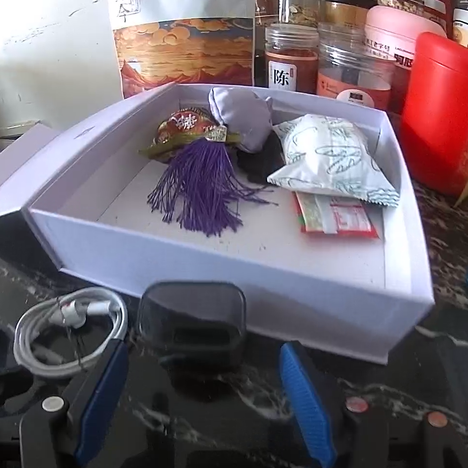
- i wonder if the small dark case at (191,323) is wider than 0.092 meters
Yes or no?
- No.
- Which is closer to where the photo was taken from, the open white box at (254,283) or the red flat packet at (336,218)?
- I'd say the open white box.
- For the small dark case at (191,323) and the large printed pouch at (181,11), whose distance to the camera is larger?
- I think the large printed pouch.
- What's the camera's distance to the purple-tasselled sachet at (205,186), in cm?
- 21.0 centimeters.
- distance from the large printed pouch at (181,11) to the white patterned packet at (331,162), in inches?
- 8.9 inches or so.
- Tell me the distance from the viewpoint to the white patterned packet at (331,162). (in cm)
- The depth is 17.3 centimeters.
